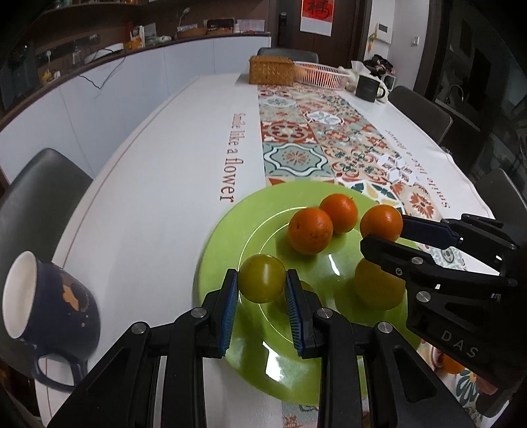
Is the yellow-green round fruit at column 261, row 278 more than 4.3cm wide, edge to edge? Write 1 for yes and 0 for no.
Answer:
0
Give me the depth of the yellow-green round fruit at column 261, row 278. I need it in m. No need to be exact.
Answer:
Looks like 0.10m.
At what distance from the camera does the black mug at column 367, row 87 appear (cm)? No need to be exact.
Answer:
Somewhere near 56cm.
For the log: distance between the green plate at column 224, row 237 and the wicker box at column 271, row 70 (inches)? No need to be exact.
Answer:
Straight line: 26in.
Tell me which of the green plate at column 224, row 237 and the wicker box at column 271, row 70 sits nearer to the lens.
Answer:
The green plate is in front.
